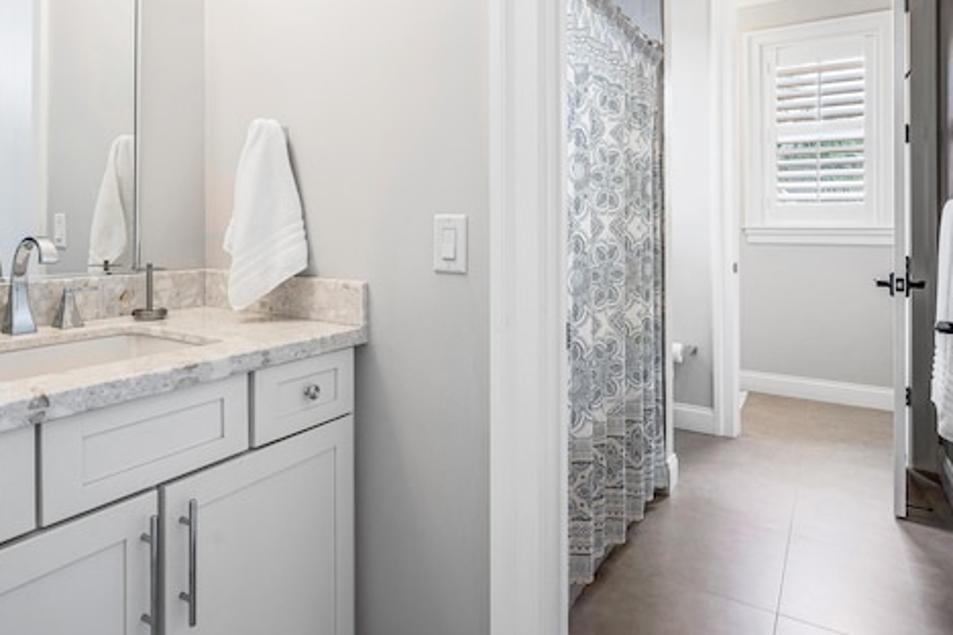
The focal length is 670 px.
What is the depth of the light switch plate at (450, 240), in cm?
144.9
